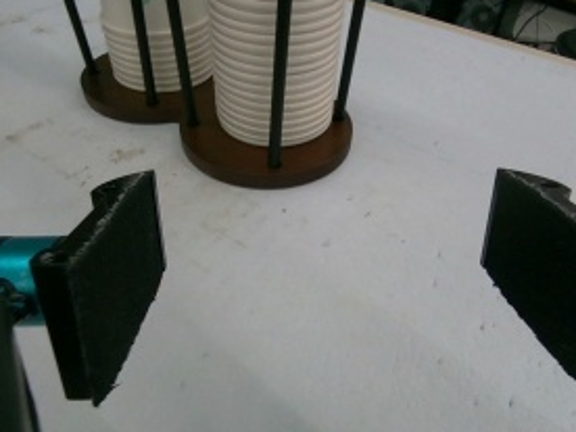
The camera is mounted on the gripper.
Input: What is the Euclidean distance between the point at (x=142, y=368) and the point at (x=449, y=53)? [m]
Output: About 0.363 meters.
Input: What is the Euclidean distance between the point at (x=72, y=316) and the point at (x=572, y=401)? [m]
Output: About 0.183 meters.
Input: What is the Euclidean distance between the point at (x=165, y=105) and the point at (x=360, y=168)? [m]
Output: About 0.132 meters.
